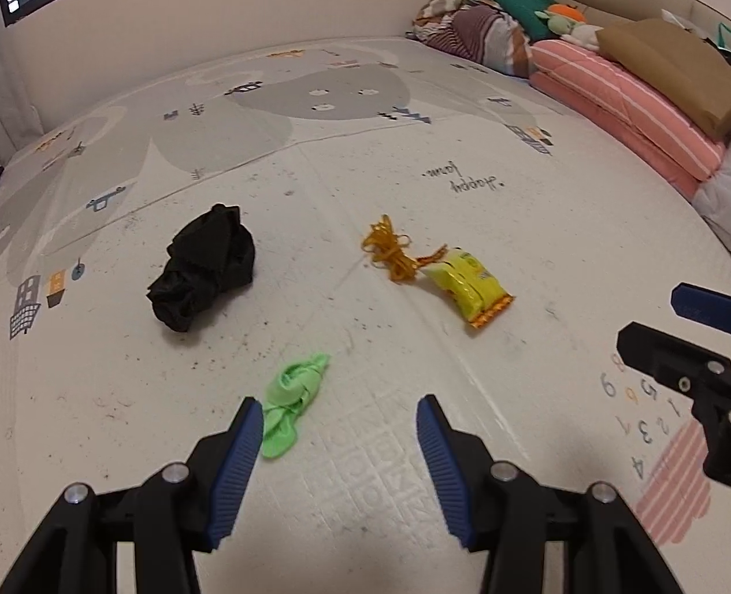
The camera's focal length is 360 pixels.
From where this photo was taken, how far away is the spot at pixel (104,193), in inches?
16.8 inches
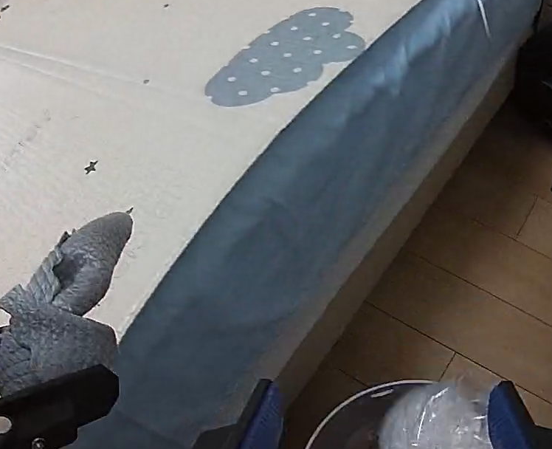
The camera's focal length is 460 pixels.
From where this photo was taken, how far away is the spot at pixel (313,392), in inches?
26.9 inches
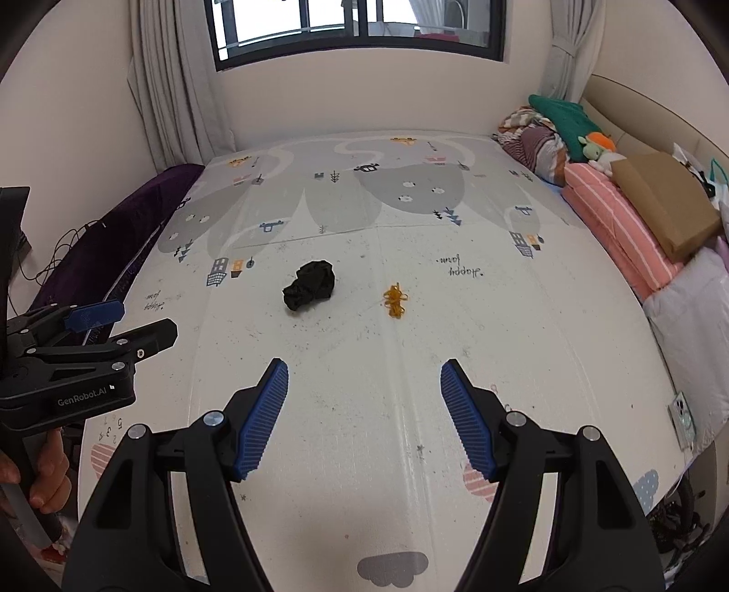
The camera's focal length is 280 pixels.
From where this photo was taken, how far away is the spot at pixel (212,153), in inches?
47.6 inches
